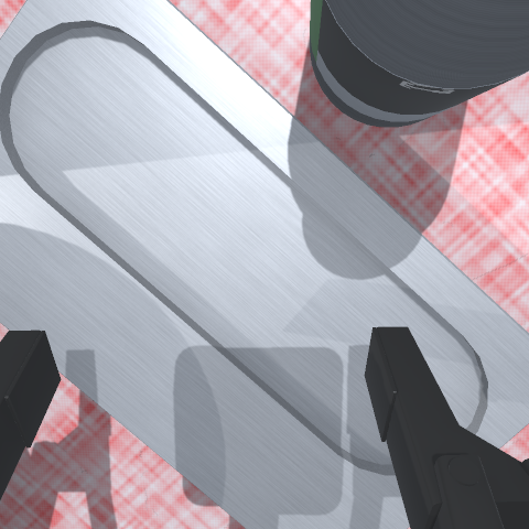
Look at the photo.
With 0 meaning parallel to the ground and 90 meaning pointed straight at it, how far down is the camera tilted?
approximately 78°

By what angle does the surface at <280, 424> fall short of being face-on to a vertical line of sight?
approximately 0°

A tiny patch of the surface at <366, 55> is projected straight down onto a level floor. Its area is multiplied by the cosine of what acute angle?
approximately 89°

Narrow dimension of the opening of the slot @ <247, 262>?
approximately 4.9 cm

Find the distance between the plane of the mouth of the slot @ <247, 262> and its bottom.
approximately 0.5 cm

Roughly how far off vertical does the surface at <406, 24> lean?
approximately 25°

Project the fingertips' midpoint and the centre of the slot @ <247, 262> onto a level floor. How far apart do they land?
approximately 1.8 cm

